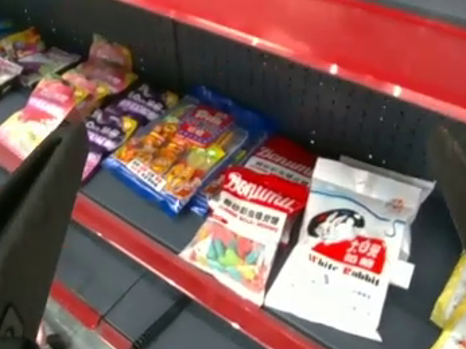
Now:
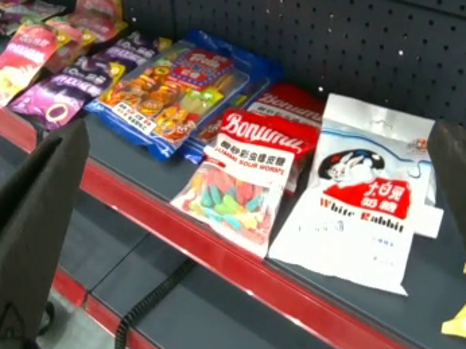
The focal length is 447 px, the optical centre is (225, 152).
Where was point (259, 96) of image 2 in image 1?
[257, 150]
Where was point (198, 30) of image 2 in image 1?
[201, 85]
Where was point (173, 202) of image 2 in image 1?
[181, 254]
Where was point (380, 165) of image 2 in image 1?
[361, 223]
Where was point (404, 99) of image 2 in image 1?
[385, 156]
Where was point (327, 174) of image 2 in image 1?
[315, 232]
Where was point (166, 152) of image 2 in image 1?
[175, 208]
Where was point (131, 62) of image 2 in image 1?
[142, 117]
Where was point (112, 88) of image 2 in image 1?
[126, 144]
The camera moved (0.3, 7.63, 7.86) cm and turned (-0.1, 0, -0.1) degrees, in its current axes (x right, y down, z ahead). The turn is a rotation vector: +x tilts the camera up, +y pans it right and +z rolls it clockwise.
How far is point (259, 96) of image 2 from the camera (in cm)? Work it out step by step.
Match in image 1: (257, 150)
Lens distortion: small
Without the rotation = (257, 150) rotated by (0.1, 0, 0.1) degrees = (257, 149)
Shift in y = 149 - 96 = 53 px
Pixels from centre = 149 - 152 = -3 px
Depth = (focal length * move down - pixels from centre * move ahead) / shift = (447 * 7.63 - (-3) * 7.86) / 53 = (3410.61 - (-23.58)) / 53 = 3434.19 / 53 = 64.8 cm
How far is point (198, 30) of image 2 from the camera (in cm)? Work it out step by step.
Match in image 1: (201, 85)
Lens distortion: small
Without the rotation = (201, 85) rotated by (0.1, 0, 0.1) degrees = (201, 84)
Shift in y = 84 - 30 = 54 px
Pixels from centre = 84 - 152 = -68 px
Depth = (focal length * move down - pixels from centre * move ahead) / shift = (447 * 7.63 - (-68) * 7.86) / 54 = (3410.61 - (-534.48)) / 54 = 3945.09 / 54 = 73.1 cm
